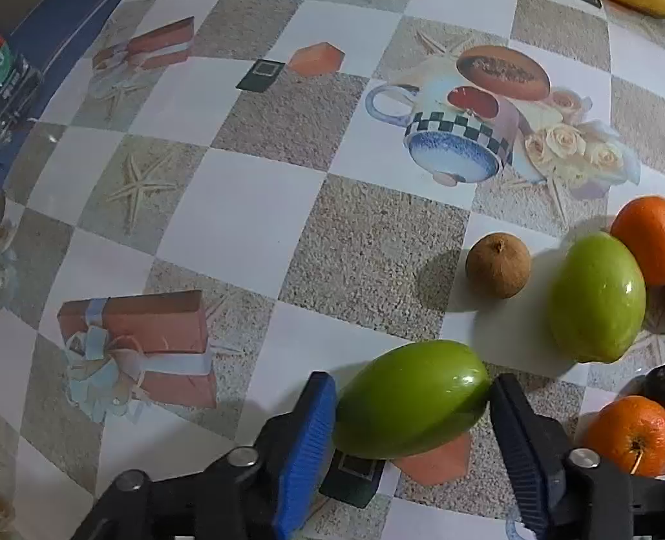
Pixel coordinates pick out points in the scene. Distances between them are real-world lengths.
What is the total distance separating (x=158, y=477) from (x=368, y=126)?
190mm

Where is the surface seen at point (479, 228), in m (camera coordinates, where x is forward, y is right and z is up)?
(0.162, 0.063, 0.018)

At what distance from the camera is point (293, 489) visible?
0.242 ft

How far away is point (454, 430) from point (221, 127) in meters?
0.179

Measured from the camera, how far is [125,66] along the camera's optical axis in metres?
0.229

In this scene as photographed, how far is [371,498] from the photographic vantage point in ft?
0.442

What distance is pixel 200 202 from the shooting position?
0.184m

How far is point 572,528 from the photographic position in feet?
0.174

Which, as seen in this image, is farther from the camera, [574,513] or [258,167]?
[258,167]

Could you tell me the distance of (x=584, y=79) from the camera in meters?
0.178

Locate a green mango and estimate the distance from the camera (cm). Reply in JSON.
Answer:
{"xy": [412, 398], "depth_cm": 10.8}

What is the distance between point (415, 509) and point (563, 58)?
9.87 inches

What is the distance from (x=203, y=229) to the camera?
7.05 inches

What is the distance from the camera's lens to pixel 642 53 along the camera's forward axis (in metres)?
0.179

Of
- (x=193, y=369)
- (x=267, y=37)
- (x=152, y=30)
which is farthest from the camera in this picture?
(x=152, y=30)

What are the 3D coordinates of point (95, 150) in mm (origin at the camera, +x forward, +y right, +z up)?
(208, -151, 73)

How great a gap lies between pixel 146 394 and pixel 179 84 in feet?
0.570

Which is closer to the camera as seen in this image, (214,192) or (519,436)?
(519,436)
